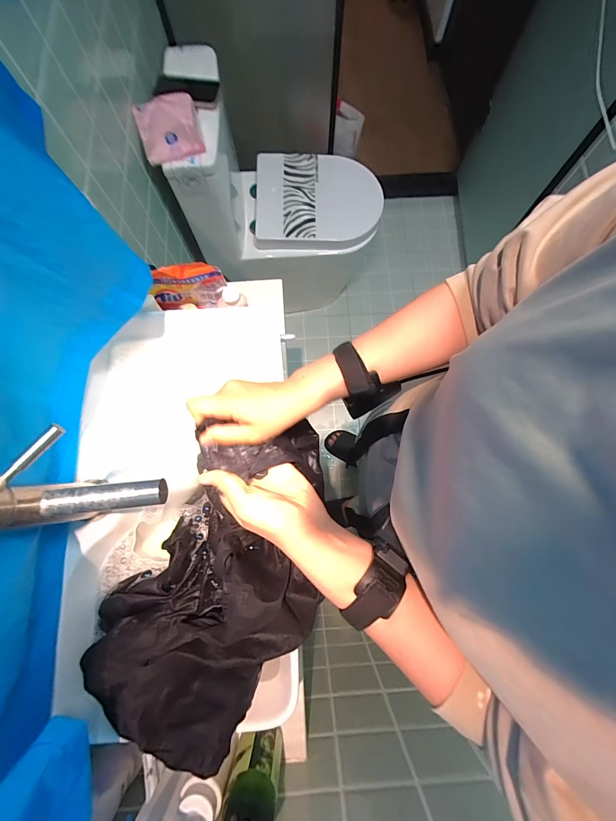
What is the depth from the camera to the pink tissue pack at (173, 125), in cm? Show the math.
Edge pixels: (159, 95), (179, 161)
Actual size parallel to the image plane ≈ 15.5 cm
Apparent size = sqrt((179 - 159)^2 + (161 - 95)^2) = 69 px
Focal length ≈ 330 px
Distance from the camera = focal length * actual size / apparent size = 330 * 15.5 / 69 = 74.1 cm
